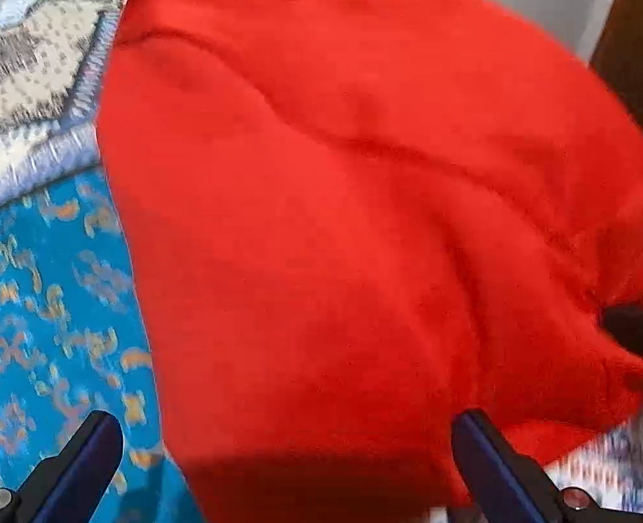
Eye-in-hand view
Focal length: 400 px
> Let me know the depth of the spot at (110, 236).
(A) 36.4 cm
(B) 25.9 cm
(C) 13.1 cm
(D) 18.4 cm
(D) 18.4 cm
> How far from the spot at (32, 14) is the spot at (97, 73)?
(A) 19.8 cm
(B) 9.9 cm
(A) 19.8 cm
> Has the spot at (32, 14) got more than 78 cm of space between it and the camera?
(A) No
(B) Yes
(A) No
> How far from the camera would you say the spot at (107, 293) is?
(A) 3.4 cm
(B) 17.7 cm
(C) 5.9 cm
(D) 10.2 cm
(B) 17.7 cm
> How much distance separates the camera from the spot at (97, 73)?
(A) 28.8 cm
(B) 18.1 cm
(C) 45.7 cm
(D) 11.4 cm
(A) 28.8 cm
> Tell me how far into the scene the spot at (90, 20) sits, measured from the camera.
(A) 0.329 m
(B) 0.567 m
(A) 0.329 m
